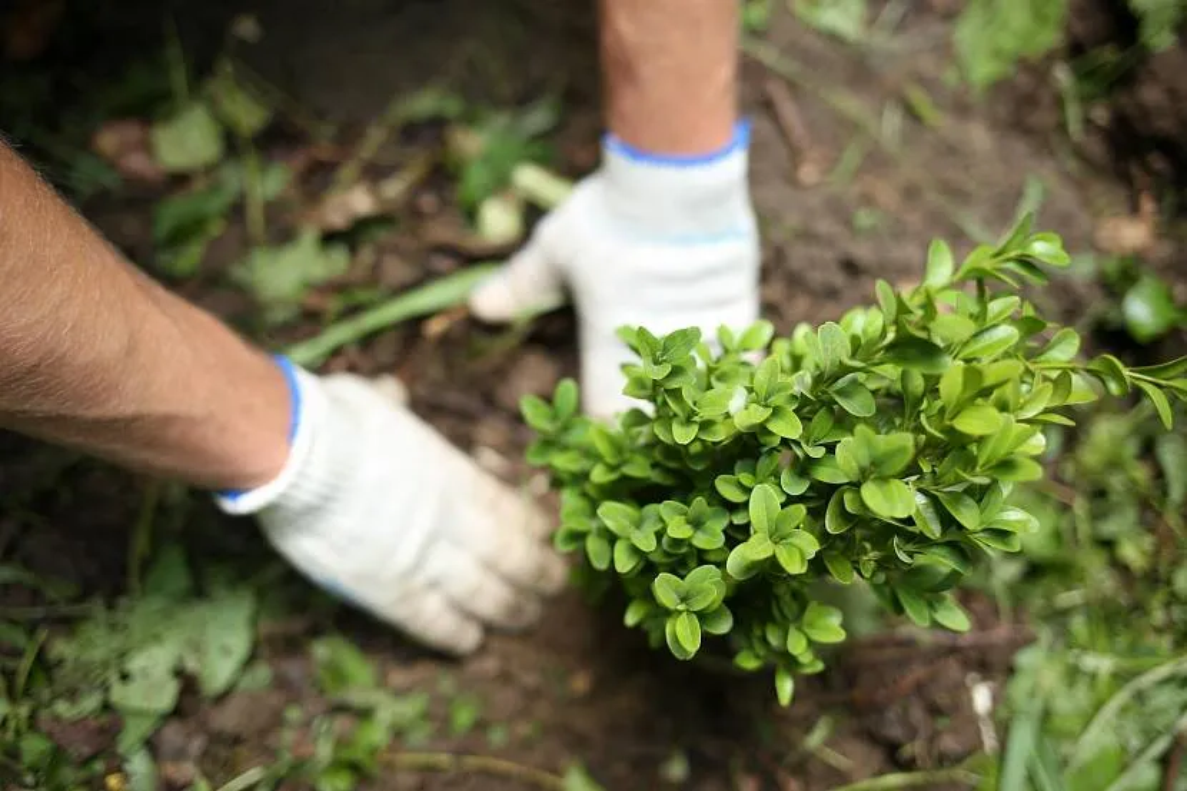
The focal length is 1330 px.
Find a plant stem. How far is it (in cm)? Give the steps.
Position in the image: (391, 313)
Endpoints: (289, 358), (496, 266)
Apparent size = sqrt((496 - 289)**2 + (358 - 266)**2) = 227 px
Physical size ~ 13.7 cm
Distance = focal length * physical size / apparent size = 1330 * 13.7 / 227 = 80.3 cm
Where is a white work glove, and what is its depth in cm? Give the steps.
Position in the image: (399, 517)
Endpoints: (282, 365), (534, 617)
Apparent size = sqrt((534 - 282)**2 + (617 - 365)**2) = 356 px
Physical size ~ 18.9 cm
Distance = focal length * physical size / apparent size = 1330 * 18.9 / 356 = 70.6 cm
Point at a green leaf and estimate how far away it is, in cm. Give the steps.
Position in the image: (289, 272)
Endpoints: (248, 291), (345, 248)
Apparent size = sqrt((345 - 248)**2 + (291 - 248)**2) = 106 px
Physical size ~ 6.6 cm
Distance = focal length * physical size / apparent size = 1330 * 6.6 / 106 = 82.8 cm
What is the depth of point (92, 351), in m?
0.58
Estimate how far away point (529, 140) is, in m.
0.86
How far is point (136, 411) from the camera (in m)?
0.61
